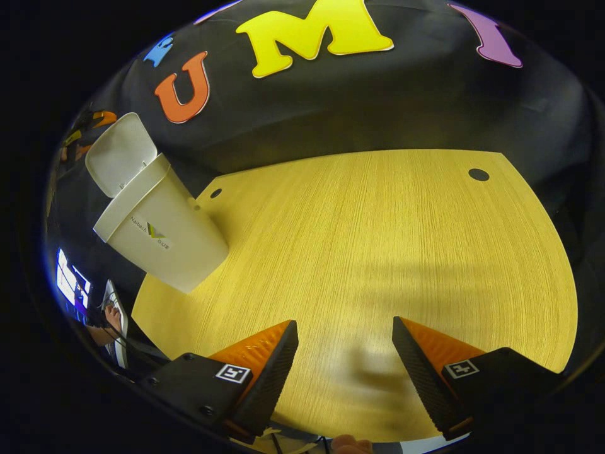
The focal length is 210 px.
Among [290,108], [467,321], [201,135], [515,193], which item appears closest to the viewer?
[467,321]

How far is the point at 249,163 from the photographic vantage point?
0.679m

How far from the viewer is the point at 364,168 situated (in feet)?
1.595

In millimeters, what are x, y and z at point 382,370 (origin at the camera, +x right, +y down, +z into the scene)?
(95, 221, 193)

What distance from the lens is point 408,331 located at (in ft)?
0.344

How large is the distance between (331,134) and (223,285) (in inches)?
20.05

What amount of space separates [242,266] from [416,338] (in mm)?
375

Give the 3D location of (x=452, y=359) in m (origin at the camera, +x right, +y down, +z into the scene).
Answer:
(0.073, 0.080, 0.062)

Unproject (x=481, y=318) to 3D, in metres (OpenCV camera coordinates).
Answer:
(0.245, 0.151, 0.175)

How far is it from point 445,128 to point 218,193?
0.763 metres

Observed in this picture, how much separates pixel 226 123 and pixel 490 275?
2.555 feet

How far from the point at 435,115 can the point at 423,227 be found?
347 mm

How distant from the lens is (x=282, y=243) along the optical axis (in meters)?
0.412

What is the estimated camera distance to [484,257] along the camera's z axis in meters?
0.227

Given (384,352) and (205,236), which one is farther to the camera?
(205,236)

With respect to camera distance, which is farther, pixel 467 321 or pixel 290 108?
pixel 290 108

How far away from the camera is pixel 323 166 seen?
557 mm

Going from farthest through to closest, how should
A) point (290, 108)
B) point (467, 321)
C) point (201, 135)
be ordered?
point (201, 135) → point (290, 108) → point (467, 321)

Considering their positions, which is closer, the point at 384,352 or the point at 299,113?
the point at 384,352

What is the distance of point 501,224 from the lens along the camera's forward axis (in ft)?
0.793

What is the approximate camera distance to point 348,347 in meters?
0.235

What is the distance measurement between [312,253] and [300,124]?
404 millimetres

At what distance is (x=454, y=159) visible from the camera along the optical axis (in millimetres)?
398
